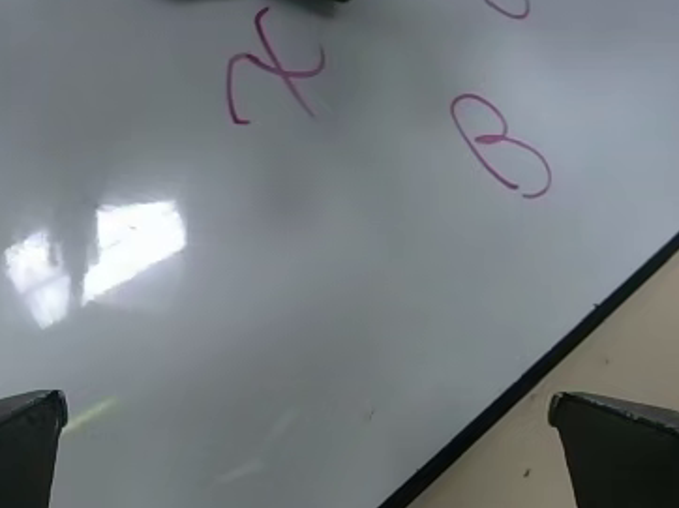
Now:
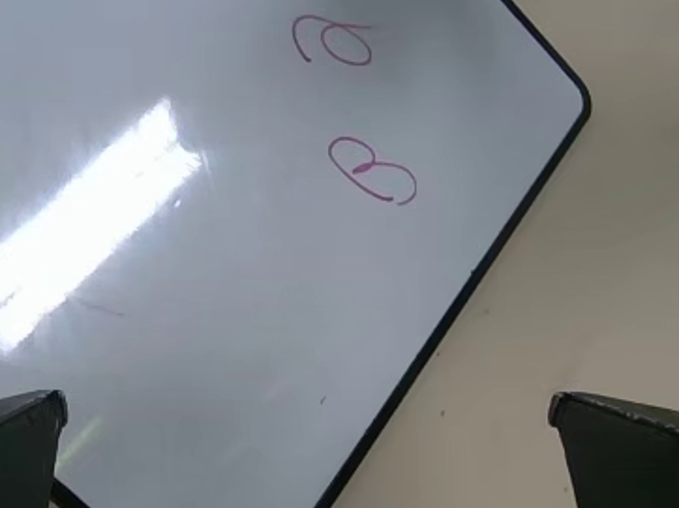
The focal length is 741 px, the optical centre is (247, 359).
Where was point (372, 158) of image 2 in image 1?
[503, 130]
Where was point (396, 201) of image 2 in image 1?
[522, 192]
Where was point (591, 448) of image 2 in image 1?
on the gripper
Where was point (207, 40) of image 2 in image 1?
out of view
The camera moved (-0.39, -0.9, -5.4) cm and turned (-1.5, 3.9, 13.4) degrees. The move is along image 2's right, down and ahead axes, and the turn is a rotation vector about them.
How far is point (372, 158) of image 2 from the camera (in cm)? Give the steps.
Same point in image 1: (503, 130)
Lens distortion: small
Corrected for the turn = (503, 130) rotated by (1.5, -3.9, -13.4) degrees = (389, 66)
Disparity in y = 66 - 158 = -92 px
Pixels from centre = 66 - 359 = -293 px
Depth = (focal length × move down - pixels from centre × move ahead) / disparity = (741 × (-0.9) - (-293) × (-5.4)) / (-92) = (-666.9 - 1582.2) / (-92) = -2249.1 / (-92) = 24.4 cm
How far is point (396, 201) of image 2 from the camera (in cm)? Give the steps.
Same point in image 1: (522, 192)
Lens distortion: small
Corrected for the turn = (522, 192) rotated by (1.5, -3.9, -13.4) degrees = (421, 123)
Disparity in y = 123 - 201 = -78 px
Pixels from centre = 123 - 359 = -236 px
Depth = (focal length × move down - pixels from centre × move ahead) / disparity = (741 × (-0.9) - (-236) × (-5.4)) / (-78) = (-666.9 - 1274.4) / (-78) = -1941.3 / (-78) = 24.9 cm
